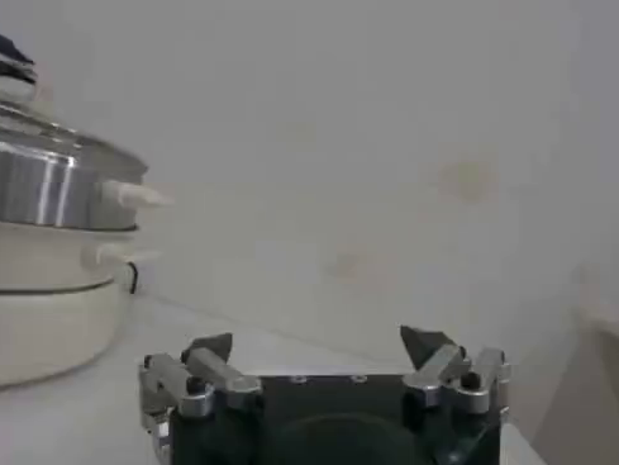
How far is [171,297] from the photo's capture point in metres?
0.727

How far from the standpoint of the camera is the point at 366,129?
2.215ft

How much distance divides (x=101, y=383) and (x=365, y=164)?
483 millimetres

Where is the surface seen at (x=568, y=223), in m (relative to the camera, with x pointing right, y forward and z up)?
(0.403, 0.647, 0.014)

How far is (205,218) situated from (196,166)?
0.297ft

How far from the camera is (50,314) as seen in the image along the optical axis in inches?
14.27

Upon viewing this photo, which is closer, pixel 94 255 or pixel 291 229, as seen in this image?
pixel 94 255

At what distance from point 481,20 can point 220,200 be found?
0.505 meters

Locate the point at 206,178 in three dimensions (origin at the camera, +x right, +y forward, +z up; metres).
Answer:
(-0.177, 0.709, 0.093)

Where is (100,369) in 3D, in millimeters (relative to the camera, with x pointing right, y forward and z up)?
(-223, 430, -146)

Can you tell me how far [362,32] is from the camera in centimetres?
66.8

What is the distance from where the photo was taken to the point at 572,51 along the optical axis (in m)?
0.636

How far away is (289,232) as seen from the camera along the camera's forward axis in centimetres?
69.8

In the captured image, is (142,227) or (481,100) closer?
(481,100)

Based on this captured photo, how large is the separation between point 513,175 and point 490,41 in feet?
0.692

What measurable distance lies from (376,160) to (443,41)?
0.211m

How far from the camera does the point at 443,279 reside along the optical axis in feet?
2.205

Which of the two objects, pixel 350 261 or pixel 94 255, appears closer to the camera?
pixel 94 255

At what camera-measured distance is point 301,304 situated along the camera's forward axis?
0.702 m

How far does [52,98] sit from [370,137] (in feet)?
1.886

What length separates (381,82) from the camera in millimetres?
669
